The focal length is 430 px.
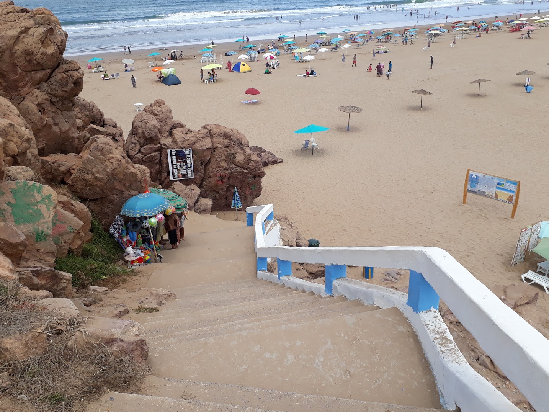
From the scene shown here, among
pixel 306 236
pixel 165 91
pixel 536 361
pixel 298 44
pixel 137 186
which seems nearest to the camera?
pixel 536 361

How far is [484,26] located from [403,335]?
5846 cm

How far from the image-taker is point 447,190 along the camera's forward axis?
1555 cm

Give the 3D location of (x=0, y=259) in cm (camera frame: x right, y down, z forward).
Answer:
(-249, 48, 391)

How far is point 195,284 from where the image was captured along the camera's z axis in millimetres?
7672

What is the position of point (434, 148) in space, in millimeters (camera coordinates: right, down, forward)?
(7173, -2589, 19570)

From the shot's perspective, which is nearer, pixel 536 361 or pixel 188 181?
pixel 536 361

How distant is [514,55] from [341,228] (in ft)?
106

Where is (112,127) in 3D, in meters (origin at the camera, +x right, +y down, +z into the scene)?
(-5.00, -2.41, 13.28)

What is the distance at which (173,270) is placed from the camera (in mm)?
8125

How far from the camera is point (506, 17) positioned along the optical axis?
220ft

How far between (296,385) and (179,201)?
25.0 feet

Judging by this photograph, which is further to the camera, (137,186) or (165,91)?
(165,91)

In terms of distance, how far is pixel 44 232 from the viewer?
6404mm

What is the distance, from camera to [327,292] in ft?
15.3

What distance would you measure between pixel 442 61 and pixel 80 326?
128 feet

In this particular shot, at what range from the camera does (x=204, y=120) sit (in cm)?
2422

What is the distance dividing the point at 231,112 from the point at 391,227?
1511 centimetres

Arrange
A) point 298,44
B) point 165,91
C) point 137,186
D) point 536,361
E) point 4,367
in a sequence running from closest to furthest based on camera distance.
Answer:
1. point 536,361
2. point 4,367
3. point 137,186
4. point 165,91
5. point 298,44

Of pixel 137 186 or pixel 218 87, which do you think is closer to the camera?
pixel 137 186

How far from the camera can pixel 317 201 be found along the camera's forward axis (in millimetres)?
15251

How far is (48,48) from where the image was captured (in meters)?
9.39

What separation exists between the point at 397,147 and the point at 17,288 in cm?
1844
